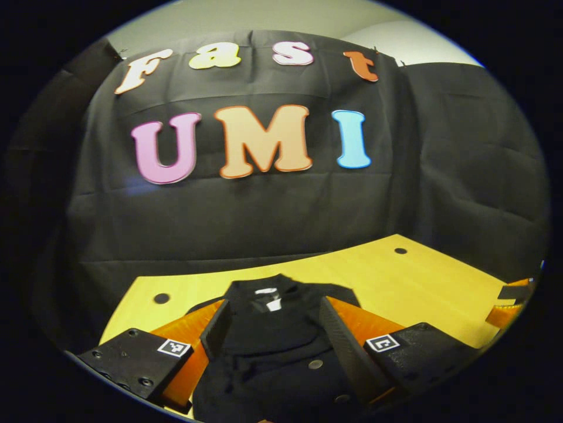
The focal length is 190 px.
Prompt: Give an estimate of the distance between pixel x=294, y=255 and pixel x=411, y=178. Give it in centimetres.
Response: Approximately 69.9 centimetres.

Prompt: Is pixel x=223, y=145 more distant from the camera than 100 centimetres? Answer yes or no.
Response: No.

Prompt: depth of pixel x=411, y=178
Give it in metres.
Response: Approximately 0.725 metres.

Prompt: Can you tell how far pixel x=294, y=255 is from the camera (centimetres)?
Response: Approximately 75.1 centimetres.

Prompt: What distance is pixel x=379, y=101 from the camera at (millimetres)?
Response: Approximately 626 millimetres.

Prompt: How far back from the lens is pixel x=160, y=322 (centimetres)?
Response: Approximately 27.8 centimetres.

